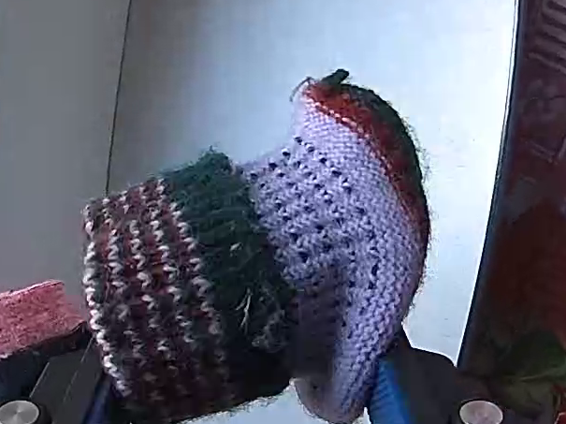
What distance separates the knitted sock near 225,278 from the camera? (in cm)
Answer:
About 9.1 cm
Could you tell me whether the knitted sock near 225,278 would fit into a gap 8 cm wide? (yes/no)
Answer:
Yes
